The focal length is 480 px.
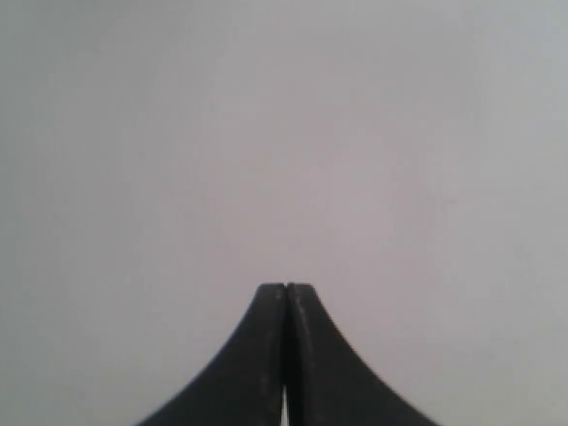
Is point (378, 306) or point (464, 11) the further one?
point (378, 306)

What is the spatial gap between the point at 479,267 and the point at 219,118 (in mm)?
434

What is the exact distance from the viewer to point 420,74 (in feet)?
2.163

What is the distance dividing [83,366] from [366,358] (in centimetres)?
44.3

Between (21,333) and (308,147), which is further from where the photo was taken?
(21,333)

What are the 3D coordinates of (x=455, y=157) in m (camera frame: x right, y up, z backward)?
(0.242, 0.079, -0.673)

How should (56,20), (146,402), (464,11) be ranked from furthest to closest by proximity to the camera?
(146,402) → (56,20) → (464,11)

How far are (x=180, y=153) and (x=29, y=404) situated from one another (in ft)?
1.573

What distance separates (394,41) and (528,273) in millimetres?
380

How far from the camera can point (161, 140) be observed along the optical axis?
710 mm

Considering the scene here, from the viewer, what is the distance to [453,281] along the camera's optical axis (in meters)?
0.705

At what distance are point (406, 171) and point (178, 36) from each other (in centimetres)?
38.0

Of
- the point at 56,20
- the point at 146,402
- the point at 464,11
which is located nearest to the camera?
the point at 464,11

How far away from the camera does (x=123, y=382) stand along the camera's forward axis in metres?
0.772

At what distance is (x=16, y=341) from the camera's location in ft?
2.574

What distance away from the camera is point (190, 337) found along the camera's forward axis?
2.456ft

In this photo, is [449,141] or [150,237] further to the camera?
[150,237]

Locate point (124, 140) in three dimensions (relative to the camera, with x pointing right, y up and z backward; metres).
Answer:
(-0.238, 0.109, -0.716)

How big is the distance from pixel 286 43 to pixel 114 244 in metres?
0.397

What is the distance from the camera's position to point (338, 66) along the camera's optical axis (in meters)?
0.668

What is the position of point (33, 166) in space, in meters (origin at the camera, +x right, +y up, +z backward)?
(-0.383, 0.071, -0.737)

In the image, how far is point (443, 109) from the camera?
66.4 centimetres

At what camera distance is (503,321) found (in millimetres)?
707
